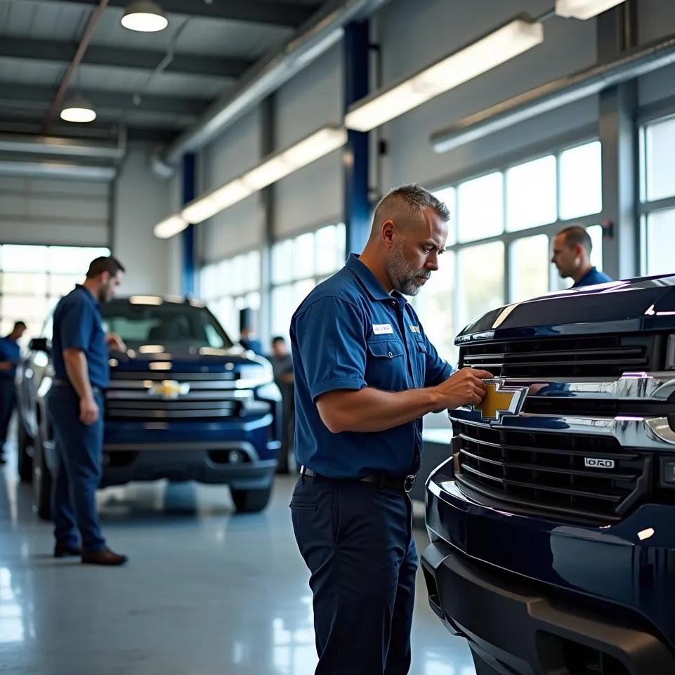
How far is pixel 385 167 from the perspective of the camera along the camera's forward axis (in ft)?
41.2

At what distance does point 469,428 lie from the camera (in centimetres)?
261

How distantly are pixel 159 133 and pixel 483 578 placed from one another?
20.9 meters

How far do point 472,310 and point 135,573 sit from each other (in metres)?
6.82

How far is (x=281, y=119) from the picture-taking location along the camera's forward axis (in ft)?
54.0

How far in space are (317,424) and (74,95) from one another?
57.3 ft

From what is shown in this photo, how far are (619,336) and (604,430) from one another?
0.64 ft

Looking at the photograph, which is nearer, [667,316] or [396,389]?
[667,316]

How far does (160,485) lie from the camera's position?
929 centimetres

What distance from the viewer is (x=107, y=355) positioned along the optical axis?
18.9ft

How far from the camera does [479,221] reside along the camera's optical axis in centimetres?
1108

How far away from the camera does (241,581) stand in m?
5.23

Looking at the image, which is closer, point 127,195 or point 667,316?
point 667,316

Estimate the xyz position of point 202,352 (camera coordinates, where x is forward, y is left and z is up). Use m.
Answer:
(7.09, 0.98, -0.11)

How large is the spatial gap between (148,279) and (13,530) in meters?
16.2

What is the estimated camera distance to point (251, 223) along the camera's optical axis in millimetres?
18169

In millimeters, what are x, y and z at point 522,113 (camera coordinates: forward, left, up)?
(9237, -1750, 2114)

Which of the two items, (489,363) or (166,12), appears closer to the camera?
(489,363)

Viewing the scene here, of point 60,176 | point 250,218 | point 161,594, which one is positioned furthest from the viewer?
point 60,176

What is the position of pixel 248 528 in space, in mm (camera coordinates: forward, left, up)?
(6876, 621, -1341)

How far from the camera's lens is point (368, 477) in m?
2.43

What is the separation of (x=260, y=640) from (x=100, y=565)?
185 centimetres

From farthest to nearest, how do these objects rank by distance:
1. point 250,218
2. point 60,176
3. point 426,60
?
1. point 60,176
2. point 250,218
3. point 426,60
